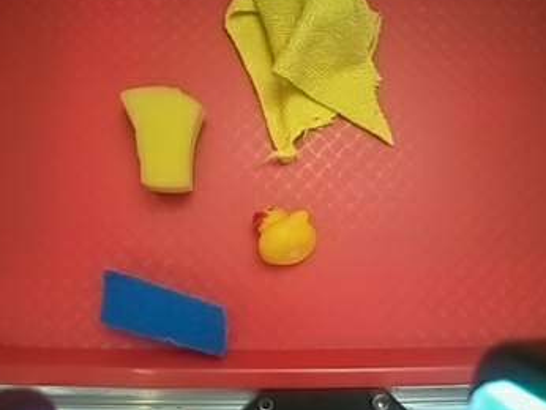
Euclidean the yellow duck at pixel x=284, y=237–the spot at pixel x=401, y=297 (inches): 3.0
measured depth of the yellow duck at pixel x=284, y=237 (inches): 11.0
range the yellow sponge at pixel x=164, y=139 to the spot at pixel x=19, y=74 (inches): 4.0
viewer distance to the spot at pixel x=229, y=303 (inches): 11.4
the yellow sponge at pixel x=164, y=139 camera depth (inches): 11.2
